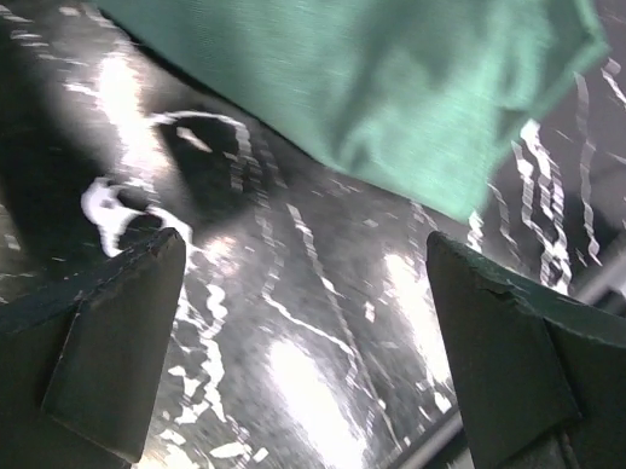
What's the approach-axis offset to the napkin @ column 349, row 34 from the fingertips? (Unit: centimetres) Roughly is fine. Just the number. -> 8
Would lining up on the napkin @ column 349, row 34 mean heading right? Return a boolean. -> true
